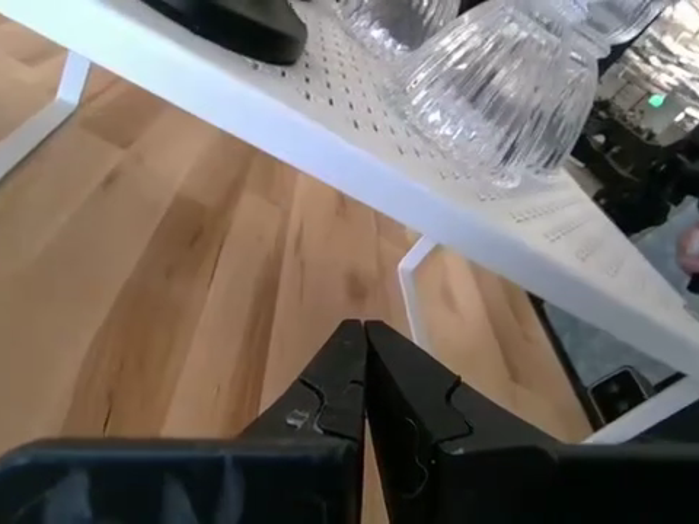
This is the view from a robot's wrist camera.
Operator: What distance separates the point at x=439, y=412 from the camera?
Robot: about 6.5 cm
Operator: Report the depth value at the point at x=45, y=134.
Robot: about 28.1 cm
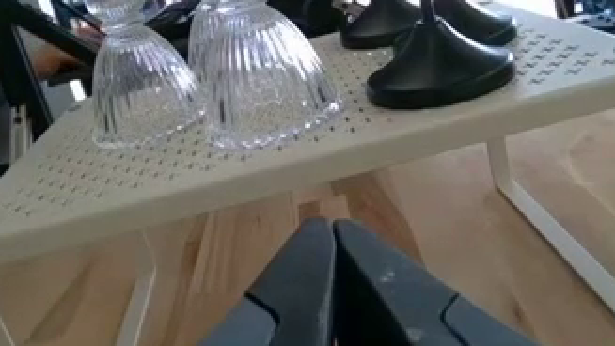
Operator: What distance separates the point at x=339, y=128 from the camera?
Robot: about 25.6 cm
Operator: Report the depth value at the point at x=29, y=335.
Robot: about 44.9 cm
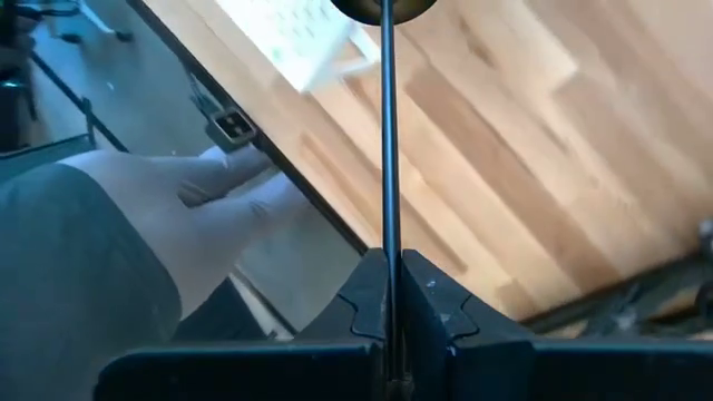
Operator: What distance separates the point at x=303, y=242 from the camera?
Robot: about 172.8 cm
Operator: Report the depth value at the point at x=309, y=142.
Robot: about 46.5 cm
